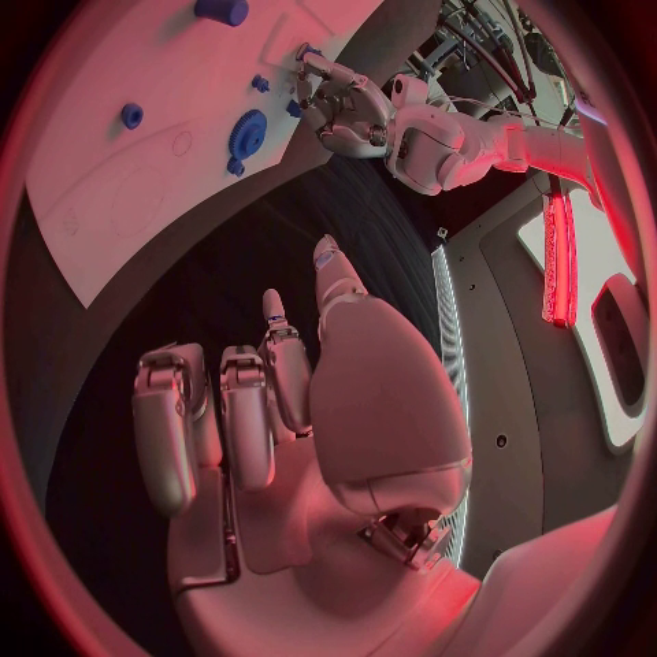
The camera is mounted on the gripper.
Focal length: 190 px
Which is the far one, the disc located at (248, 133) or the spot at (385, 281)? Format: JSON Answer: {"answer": "spot at (385, 281)"}
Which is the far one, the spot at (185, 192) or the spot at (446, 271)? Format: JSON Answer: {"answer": "spot at (446, 271)"}
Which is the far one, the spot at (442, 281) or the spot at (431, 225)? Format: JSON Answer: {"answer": "spot at (431, 225)"}
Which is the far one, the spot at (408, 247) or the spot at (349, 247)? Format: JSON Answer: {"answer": "spot at (408, 247)"}
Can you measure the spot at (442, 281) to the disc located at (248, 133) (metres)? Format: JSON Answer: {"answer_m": 2.44}
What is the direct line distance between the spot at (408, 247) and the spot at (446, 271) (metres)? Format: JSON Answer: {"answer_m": 0.64}
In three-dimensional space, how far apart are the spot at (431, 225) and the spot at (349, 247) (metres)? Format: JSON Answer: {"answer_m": 2.06}
